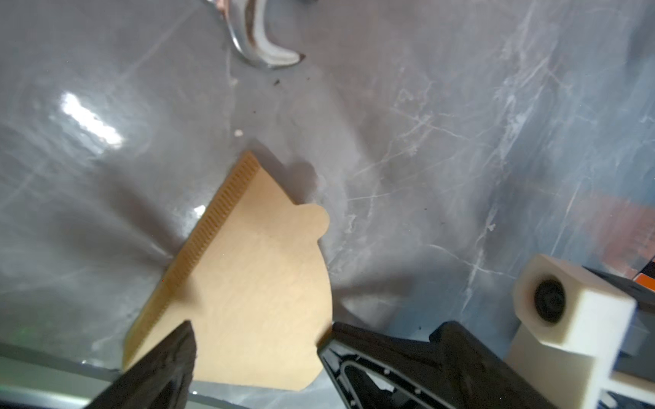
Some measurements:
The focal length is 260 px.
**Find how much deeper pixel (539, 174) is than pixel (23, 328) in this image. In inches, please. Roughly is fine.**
3

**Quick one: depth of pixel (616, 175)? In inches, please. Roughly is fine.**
9

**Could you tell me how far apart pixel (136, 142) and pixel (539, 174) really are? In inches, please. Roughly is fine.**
9

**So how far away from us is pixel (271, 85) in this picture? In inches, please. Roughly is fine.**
3

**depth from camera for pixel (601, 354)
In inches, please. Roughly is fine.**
4

